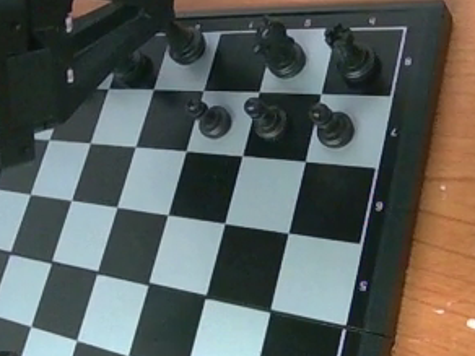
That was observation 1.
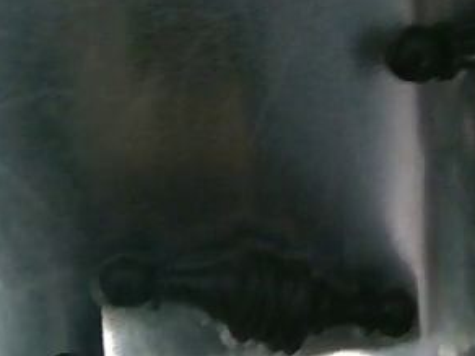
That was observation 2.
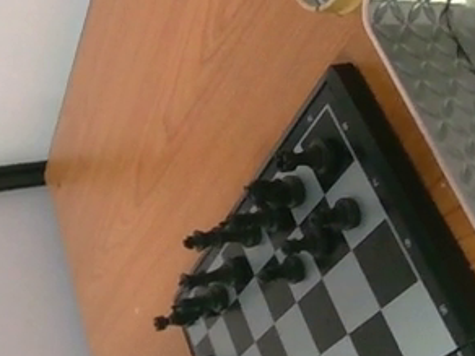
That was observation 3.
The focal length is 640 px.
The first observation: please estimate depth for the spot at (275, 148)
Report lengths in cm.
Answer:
28.0 cm
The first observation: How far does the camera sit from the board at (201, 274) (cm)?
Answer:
27.8 cm
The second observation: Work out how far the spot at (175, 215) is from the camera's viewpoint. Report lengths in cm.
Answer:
10.0 cm
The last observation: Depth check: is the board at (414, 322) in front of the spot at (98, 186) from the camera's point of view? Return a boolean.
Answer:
true
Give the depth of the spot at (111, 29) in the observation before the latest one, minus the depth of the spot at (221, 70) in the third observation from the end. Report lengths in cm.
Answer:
-21.8 cm
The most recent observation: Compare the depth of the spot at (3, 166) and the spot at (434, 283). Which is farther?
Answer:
the spot at (3, 166)
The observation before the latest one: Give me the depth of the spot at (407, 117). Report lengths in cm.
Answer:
10.0 cm
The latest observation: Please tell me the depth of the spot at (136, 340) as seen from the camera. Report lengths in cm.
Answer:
66.5 cm
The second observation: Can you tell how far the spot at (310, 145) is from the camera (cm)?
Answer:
10.0 cm
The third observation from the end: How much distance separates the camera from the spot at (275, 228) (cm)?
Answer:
26.7 cm
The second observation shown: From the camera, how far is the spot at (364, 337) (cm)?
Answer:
10.9 cm
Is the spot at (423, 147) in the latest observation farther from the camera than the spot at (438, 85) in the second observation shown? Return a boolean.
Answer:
true
